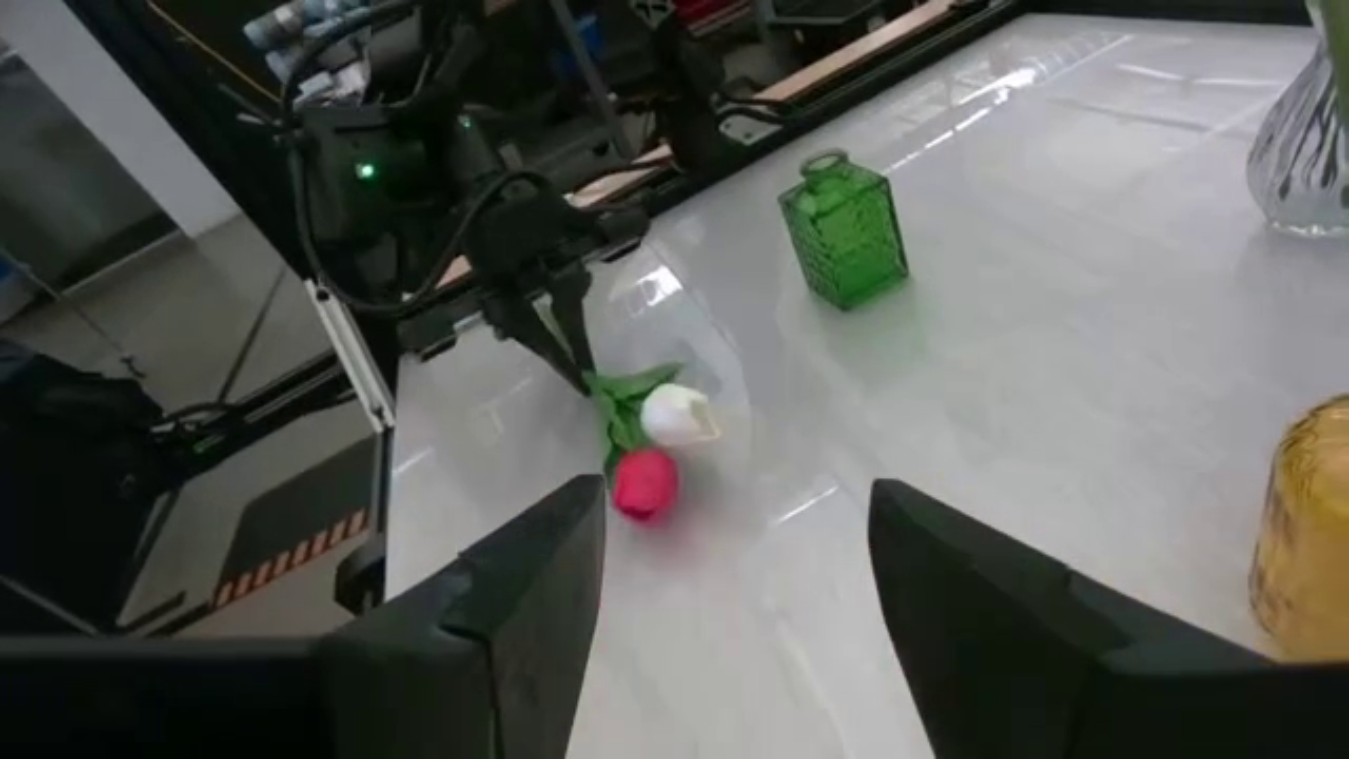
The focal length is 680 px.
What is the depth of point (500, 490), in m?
0.44
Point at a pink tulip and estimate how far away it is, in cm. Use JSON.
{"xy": [648, 473], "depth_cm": 34.4}
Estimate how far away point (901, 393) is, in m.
0.36
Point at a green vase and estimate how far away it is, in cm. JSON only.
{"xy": [835, 207], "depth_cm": 39.8}
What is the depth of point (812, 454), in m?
0.36
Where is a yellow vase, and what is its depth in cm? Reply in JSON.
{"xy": [1299, 572], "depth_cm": 18.9}
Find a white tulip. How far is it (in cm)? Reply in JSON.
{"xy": [677, 410], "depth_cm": 36.4}
